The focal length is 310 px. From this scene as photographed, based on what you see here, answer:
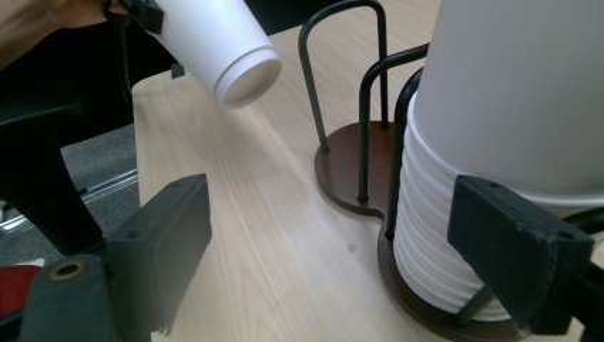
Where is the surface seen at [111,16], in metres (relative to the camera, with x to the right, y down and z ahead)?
(-0.181, -0.147, 0.293)

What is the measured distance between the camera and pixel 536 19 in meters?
0.07

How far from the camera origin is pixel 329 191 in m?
0.26

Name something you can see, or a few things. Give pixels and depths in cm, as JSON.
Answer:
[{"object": "holder", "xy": [349, 171], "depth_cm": 26.5}, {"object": "held cup", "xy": [221, 47], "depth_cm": 22.3}]

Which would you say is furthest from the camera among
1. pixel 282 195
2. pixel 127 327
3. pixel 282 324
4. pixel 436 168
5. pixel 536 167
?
pixel 282 195

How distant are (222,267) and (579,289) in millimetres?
214

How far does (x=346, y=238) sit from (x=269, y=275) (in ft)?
0.21

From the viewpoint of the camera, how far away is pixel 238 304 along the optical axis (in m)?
0.21

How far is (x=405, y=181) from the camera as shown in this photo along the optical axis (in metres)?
0.15

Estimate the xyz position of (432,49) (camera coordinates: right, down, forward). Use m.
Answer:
(0.045, -0.042, 0.107)

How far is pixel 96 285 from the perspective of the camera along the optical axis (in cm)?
5.5

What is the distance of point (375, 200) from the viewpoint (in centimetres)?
24.1

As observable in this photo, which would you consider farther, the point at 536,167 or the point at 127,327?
the point at 536,167

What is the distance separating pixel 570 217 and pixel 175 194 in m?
0.11

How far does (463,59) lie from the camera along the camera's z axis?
0.09 metres

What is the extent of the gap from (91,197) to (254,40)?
1286 millimetres

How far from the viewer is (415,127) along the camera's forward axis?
0.416ft

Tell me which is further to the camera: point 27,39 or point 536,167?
point 27,39
